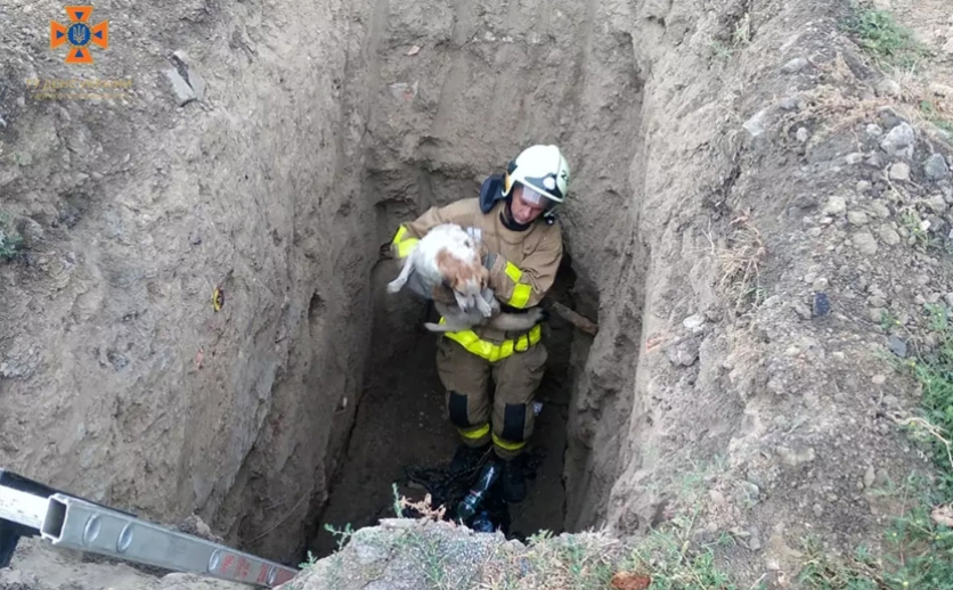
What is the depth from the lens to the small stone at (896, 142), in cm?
318.6
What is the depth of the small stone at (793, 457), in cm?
253.3
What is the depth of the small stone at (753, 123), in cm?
346.3
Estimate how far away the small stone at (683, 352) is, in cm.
321.3
